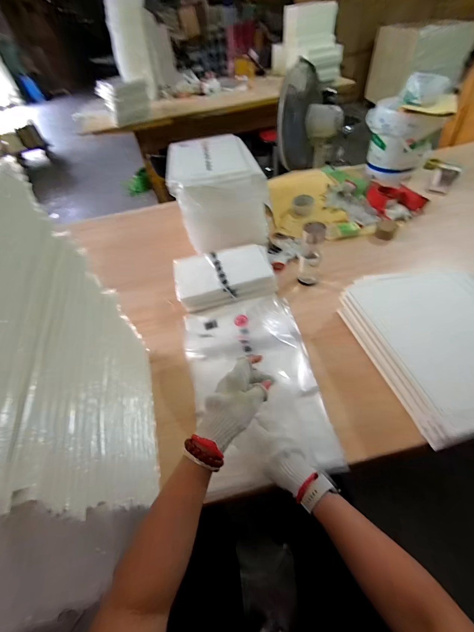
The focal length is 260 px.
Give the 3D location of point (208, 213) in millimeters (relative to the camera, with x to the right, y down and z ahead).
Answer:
(-99, -353, 913)

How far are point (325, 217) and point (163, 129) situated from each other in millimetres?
2080

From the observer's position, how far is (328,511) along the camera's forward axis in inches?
15.32

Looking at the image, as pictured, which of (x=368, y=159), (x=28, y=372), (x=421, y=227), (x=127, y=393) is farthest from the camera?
(x=368, y=159)

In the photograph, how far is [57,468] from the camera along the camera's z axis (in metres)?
0.260

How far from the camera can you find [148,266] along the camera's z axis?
1247mm

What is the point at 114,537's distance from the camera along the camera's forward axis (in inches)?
12.26

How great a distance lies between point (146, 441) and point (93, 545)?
0.259 metres

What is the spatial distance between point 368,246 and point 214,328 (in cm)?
66.2

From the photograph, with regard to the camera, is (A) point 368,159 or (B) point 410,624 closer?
(B) point 410,624

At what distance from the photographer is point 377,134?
42.98 inches

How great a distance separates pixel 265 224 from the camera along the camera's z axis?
0.971 m

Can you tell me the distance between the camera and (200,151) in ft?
3.344

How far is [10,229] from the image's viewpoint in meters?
0.299

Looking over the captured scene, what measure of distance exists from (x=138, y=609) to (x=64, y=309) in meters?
0.355

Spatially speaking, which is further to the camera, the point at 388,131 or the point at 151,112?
the point at 151,112

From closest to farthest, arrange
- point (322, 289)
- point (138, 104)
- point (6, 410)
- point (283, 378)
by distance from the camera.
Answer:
point (6, 410), point (283, 378), point (322, 289), point (138, 104)

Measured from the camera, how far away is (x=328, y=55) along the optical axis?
199.1 centimetres

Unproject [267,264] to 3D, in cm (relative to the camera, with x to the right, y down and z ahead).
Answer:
(9.7, -16.4, 84.2)

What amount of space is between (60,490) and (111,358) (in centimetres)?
24.6

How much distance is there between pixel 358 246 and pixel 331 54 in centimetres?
198.5

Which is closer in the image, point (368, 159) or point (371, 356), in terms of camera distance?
point (371, 356)

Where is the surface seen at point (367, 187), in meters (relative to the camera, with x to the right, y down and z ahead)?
(0.543, -0.533, 1.098)
